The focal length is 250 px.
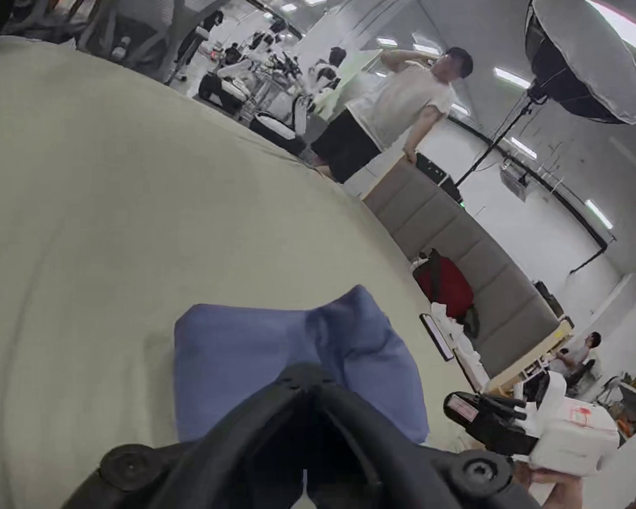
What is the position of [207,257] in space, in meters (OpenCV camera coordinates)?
(-0.134, 0.004, 0.287)

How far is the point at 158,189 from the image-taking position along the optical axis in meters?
0.302

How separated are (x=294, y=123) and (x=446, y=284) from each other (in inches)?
106.31

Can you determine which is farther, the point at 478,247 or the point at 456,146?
the point at 456,146

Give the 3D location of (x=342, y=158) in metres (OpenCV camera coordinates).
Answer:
(0.160, -0.622, 1.551)

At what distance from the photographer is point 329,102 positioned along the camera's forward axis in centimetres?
325.4

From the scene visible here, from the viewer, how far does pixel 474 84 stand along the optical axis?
5.345 metres

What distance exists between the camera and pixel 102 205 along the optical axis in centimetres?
21.1

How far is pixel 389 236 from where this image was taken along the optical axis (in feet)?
3.875

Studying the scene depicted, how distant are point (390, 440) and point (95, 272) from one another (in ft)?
0.804

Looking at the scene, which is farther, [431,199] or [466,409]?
[431,199]

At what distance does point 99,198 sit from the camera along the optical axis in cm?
21.3

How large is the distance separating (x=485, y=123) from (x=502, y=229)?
3464 mm

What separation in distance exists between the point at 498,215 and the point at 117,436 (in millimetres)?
7347

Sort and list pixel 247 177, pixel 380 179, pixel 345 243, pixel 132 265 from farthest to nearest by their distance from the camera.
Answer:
pixel 380 179, pixel 345 243, pixel 247 177, pixel 132 265

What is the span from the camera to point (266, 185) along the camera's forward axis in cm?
58.8

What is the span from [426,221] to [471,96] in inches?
316.08

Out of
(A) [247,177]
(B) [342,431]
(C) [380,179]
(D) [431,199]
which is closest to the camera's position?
(B) [342,431]

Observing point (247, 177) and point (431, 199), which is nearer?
point (247, 177)

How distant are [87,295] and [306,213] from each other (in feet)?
1.774

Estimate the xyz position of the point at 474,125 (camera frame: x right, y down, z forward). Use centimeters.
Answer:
(466.7, -381.9, 592.8)

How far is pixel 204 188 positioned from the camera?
391 millimetres

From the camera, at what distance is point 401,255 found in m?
1.086
